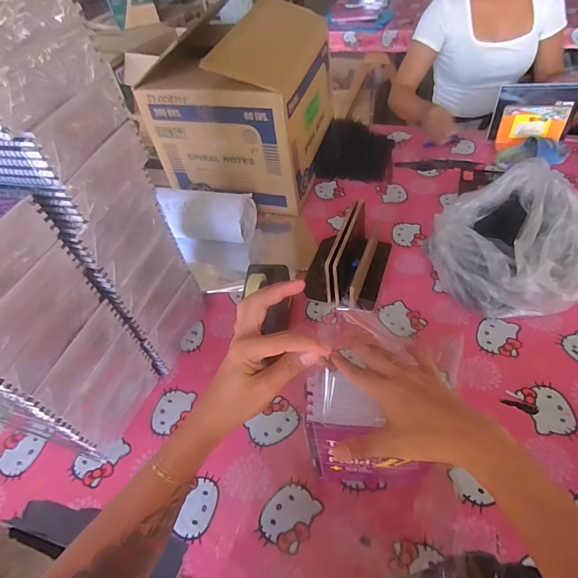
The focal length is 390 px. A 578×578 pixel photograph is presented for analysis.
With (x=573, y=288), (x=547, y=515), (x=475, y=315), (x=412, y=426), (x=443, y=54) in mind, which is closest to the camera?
(x=547, y=515)

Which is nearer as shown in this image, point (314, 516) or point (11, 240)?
point (11, 240)

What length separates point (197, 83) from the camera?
829mm

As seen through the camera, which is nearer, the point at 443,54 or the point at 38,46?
the point at 38,46

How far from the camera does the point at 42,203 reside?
0.44 metres

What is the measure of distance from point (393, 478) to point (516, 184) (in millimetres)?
559

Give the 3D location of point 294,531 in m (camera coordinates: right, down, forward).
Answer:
(0.009, 0.334, 0.536)

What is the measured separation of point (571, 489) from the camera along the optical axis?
516 mm

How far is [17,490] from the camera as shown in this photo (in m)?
0.63

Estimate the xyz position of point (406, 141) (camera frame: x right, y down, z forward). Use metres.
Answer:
(0.356, -0.446, 1.171)

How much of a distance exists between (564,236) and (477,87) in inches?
33.72

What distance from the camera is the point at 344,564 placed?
50.5 centimetres

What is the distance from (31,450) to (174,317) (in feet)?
1.02

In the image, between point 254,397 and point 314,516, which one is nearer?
point 254,397

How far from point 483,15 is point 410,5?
135.5cm

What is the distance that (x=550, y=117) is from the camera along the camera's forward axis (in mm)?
1006

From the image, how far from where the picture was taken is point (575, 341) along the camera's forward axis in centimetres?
66.0

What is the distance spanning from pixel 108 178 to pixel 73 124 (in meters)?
0.07

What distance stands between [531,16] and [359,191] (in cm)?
72.1

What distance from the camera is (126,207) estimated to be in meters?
0.55

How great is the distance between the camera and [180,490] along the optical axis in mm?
376

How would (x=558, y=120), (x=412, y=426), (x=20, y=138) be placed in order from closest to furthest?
(x=412, y=426) → (x=20, y=138) → (x=558, y=120)

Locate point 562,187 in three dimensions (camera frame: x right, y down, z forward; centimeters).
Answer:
(46.7, -17.3, 64.7)
